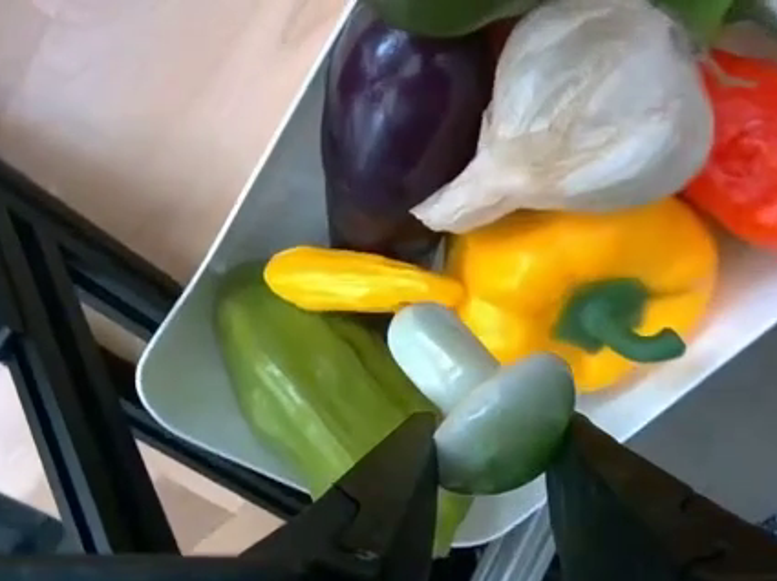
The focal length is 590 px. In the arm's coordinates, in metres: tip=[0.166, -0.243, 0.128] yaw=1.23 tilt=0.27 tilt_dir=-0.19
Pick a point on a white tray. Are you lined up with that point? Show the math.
White tray: pixel (203, 313)
Going straight down, the gripper lands at: (444, 255)
Offset right in the image: about -0.078 m
Offset up in the image: about -0.026 m
Image right, in the arm's axes = (cos(yaw), sin(yaw)) = (cos(1.23), sin(1.23)) = (0.334, 0.942)
Image up, in the arm's axes = (-sin(yaw), cos(yaw)) = (-0.942, 0.334)
Move = offset right * image right + offset up * image up = -0.078 * (0.334, 0.942) + (-0.026) * (-0.942, 0.334) = (-0.002, -0.082) m
Target = tip + move = (0.166, -0.243) + (-0.002, -0.082) = (0.164, -0.325) m
Distance to move = sqrt((-0.002)^2 + (-0.082)^2) = 0.082 m
Lined up (within 0.02 m)? 0.082 >= 0.02, so no
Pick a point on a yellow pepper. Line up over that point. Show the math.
Yellow pepper: pixel (596, 274)
Going straight down, the gripper lands at: (444, 255)
Offset right in the image: about 0.040 m
Offset up in the image: about 0.001 m
Image right, in the arm's axes = (cos(yaw), sin(yaw)) = (cos(1.23), sin(1.23)) = (0.334, 0.942)
Image up, in the arm's axes = (-sin(yaw), cos(yaw)) = (-0.942, 0.334)
Move = offset right * image right + offset up * image up = 0.040 * (0.334, 0.942) + 0.001 * (-0.942, 0.334) = (0.012, 0.038) m
Target = tip + move = (0.166, -0.243) + (0.012, 0.038) = (0.178, -0.205) m
Distance to move = sqrt(0.012^2 + 0.038^2) = 0.040 m
Lined up to begin with (within 0.02 m)? 0.040 >= 0.02, so no
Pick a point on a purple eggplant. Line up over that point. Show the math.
Purple eggplant: pixel (397, 110)
Going straight down, the gripper lands at: (444, 255)
Offset right in the image: about -0.012 m
Offset up in the image: about 0.042 m
Image right, in the arm's axes = (cos(yaw), sin(yaw)) = (cos(1.23), sin(1.23)) = (0.334, 0.942)
Image up, in the arm's axes = (-sin(yaw), cos(yaw)) = (-0.942, 0.334)
Move = offset right * image right + offset up * image up = -0.012 * (0.334, 0.942) + 0.042 * (-0.942, 0.334) = (-0.044, 0.003) m
Target = tip + move = (0.166, -0.243) + (-0.044, 0.003) = (0.122, -0.240) m
Distance to move = sqrt((-0.044)^2 + 0.003^2) = 0.044 m
Lined up to begin with (within 0.02 m)? 0.044 >= 0.02, so no
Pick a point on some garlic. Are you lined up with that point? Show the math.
Garlic: pixel (578, 101)
Going straight down, the gripper lands at: (444, 255)
Offset right in the image: about 0.022 m
Offset up in the image: about 0.050 m
Image right, in the arm's axes = (cos(yaw), sin(yaw)) = (cos(1.23), sin(1.23)) = (0.334, 0.942)
Image up, in the arm's axes = (-sin(yaw), cos(yaw)) = (-0.942, 0.334)
Move = offset right * image right + offset up * image up = 0.022 * (0.334, 0.942) + 0.050 * (-0.942, 0.334) = (-0.040, 0.037) m
Target = tip + move = (0.166, -0.243) + (-0.040, 0.037) = (0.126, -0.206) m
Distance to move = sqrt((-0.040)^2 + 0.037^2) = 0.054 m
Lined up (within 0.02 m)? 0.054 >= 0.02, so no
